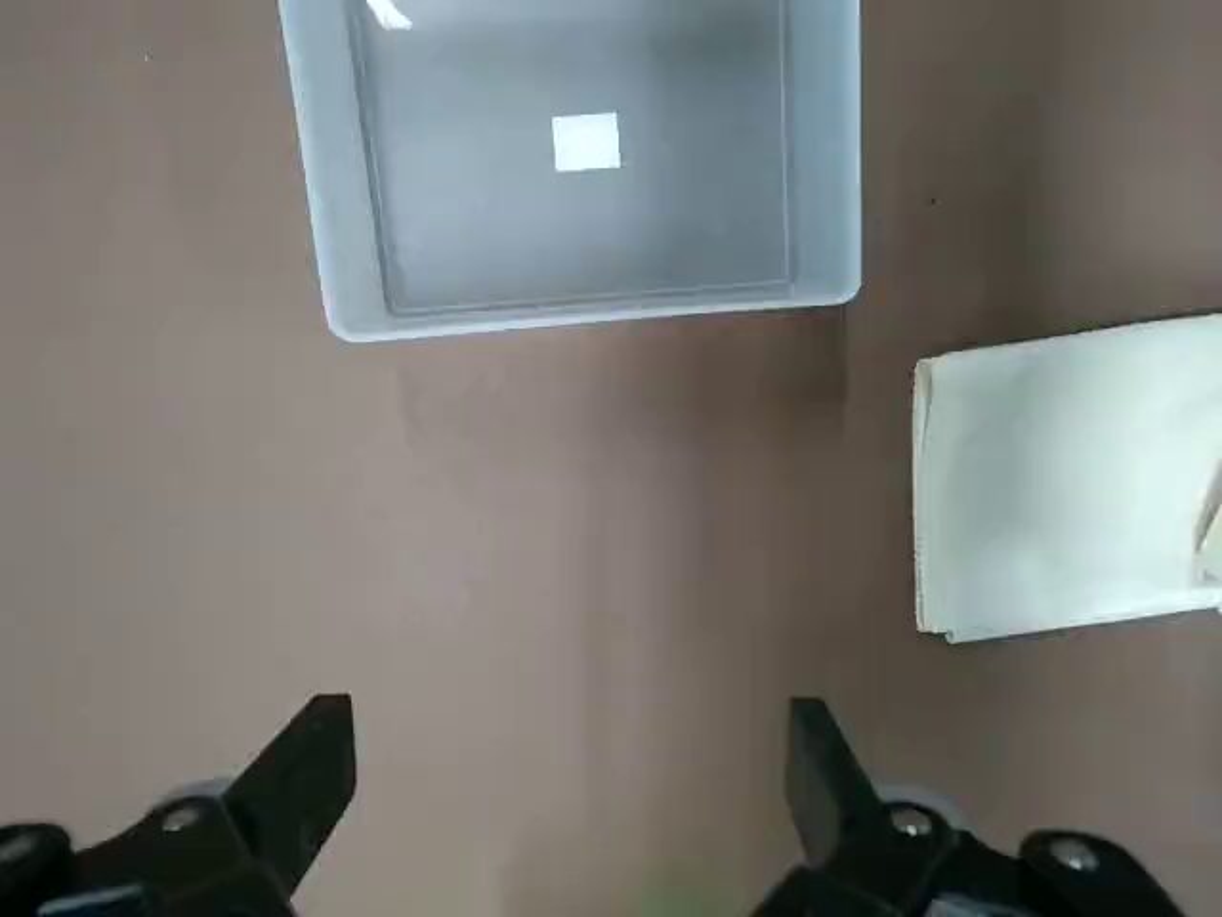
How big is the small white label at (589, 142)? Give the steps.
True size ≈ 4.4 cm
Edges: (554, 146), (617, 140)
Size in pixels = √((617 − 554)² + (146 − 140)²) = 63 px
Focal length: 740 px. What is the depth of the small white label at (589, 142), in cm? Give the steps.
Distance from the camera = focal length × true size ÷ size in pixels = 740 × 4.4 ÷ 63 = 51.7 cm
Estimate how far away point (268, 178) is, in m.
0.512
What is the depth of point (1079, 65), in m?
0.525
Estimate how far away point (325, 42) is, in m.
0.458
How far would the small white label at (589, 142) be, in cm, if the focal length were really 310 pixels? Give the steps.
Distance from the camera = focal length × true size ÷ size in pixels = 310 × 4.4 ÷ 63 = 21.7 cm
